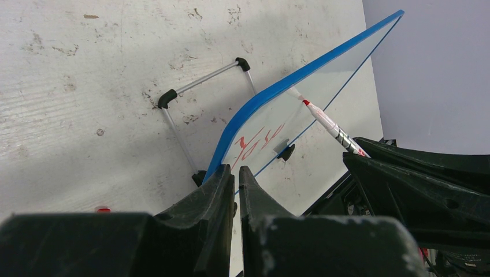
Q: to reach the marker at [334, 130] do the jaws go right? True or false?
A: True.
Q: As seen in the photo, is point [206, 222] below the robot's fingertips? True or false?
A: True.
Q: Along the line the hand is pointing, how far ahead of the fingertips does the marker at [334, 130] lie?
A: ~2.4 inches.
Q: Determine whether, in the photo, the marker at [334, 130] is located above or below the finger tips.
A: Above.
